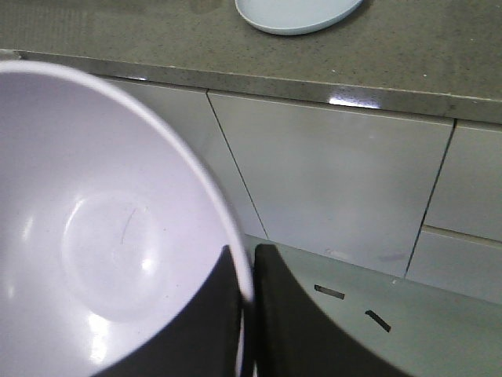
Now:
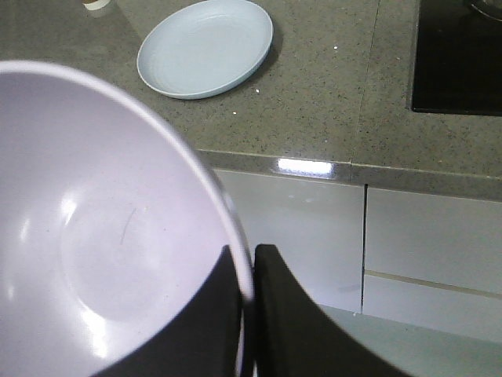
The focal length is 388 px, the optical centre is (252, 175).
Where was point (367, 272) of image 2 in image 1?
[428, 228]
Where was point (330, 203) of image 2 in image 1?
[413, 144]
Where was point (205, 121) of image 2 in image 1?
[300, 55]
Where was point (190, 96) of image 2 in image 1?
[286, 30]
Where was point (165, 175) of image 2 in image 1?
moved
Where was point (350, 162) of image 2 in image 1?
[449, 94]
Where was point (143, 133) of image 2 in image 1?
moved
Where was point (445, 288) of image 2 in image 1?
out of view
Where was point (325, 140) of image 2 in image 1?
[424, 75]
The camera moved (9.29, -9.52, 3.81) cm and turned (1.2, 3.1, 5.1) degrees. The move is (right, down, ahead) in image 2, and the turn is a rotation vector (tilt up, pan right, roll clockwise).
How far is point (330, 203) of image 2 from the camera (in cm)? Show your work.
Same point in image 1: (413, 144)
Lens distortion: small
Without the rotation = (413, 144) rotated by (-1.2, -3.1, -5.1) degrees = (386, 140)
Disparity in y = 140 - 203 = -63 px
Pixels from centre = 140 - 175 = -35 px
Depth = (focal length × move down - pixels from centre × move ahead) / disparity = (388 × (-9.52) - (-35) × 3.81) / (-63) = (-3693.76 - (-133.35)) / (-63) = -3560.41 / (-63) = 56.5 cm
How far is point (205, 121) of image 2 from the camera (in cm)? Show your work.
Same point in image 1: (300, 55)
Lens distortion: small
Without the rotation = (300, 55) rotated by (-1.2, -3.1, -5.1) degrees = (268, 62)
Disparity in x = 268 - 205 = 63 px
Pixels from centre = 268 - 252 = 16 px
Depth = (focal length × move right - pixels from centre × move ahead) / disparity = (388 × 9.29 - 16 × 3.81) / 63 = (3604.52 - 60.96) / 63 = 3543.56 / 63 = 56.2 cm
